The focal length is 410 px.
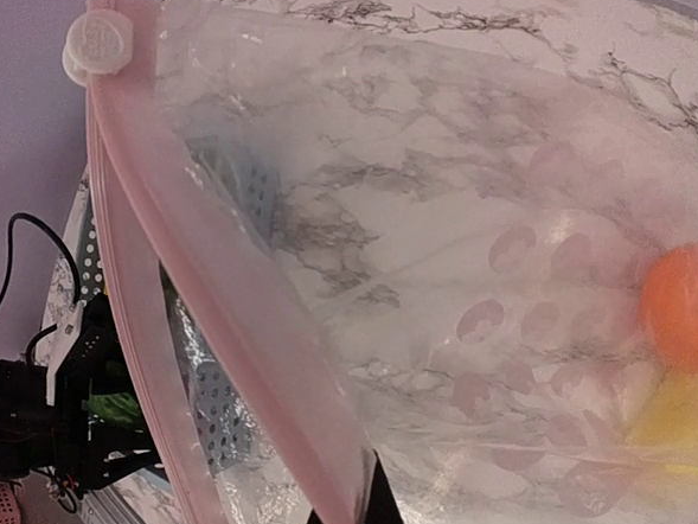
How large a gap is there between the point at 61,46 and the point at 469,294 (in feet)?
2.284

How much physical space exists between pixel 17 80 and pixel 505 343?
2.401ft

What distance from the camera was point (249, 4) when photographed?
16.97 inches

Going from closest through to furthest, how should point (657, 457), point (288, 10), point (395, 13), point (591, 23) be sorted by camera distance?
1. point (657, 457)
2. point (591, 23)
3. point (395, 13)
4. point (288, 10)

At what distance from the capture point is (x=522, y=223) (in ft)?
0.884

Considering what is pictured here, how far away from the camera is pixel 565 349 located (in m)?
0.245

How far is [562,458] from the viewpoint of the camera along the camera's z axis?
0.763 feet

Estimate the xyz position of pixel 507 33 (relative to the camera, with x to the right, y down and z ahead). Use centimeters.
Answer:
(13.4, -19.1, 28.9)

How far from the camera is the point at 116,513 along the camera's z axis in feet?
1.369

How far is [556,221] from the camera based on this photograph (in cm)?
25.8

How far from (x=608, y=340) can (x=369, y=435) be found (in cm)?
18.8

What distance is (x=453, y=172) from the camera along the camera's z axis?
0.971 feet

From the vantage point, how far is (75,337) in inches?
8.95

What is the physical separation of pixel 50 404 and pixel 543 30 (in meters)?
0.482

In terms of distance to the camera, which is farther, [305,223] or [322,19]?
[322,19]

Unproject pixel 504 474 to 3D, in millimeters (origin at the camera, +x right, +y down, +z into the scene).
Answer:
(110, 149, 248)

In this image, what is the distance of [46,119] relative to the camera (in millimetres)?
512

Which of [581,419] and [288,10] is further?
[288,10]

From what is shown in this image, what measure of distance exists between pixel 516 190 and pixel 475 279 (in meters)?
0.070

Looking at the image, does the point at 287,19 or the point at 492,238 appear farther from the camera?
the point at 287,19

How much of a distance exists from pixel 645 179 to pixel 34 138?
2.563 feet

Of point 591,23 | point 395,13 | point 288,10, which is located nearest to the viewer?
point 591,23

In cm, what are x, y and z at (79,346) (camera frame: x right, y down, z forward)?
(-18.0, 5.7, 22.9)
